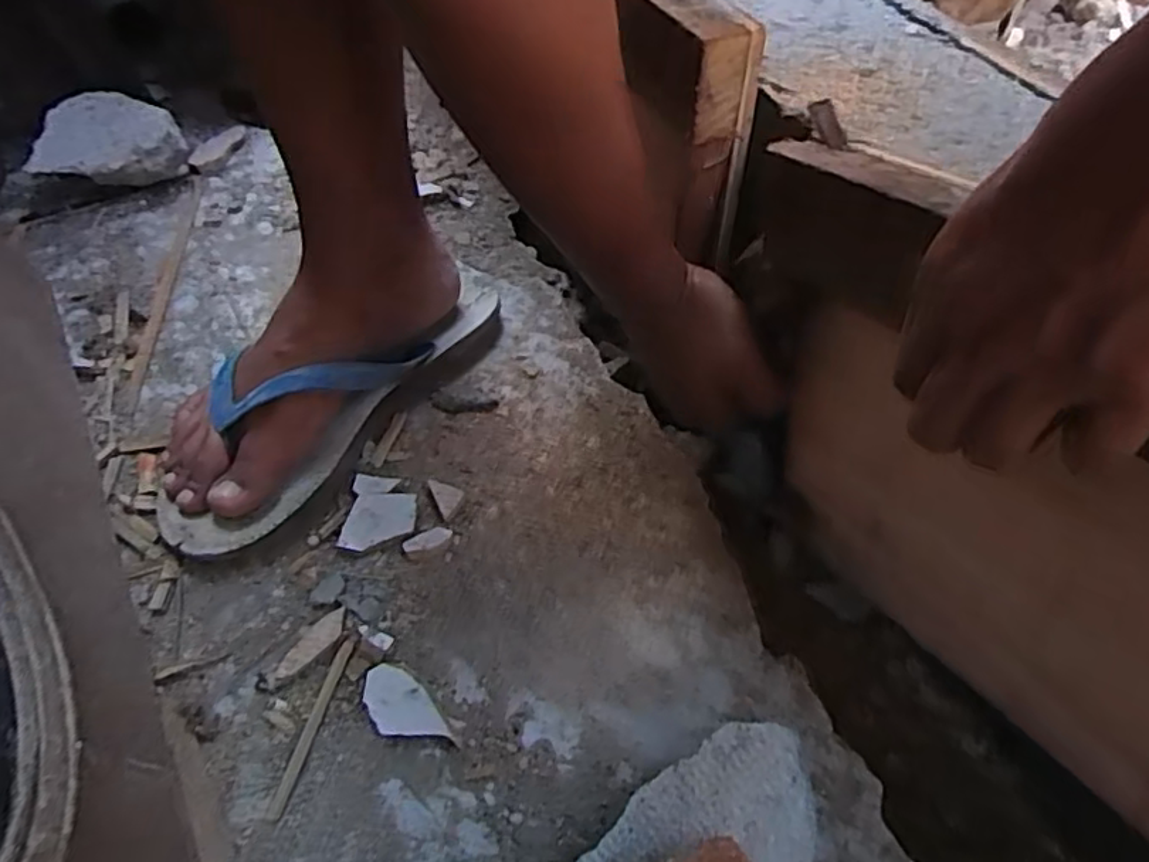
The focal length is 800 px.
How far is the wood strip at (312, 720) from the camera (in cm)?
38.5
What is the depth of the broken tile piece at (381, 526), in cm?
45.4
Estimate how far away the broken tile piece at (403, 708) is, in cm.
38.9
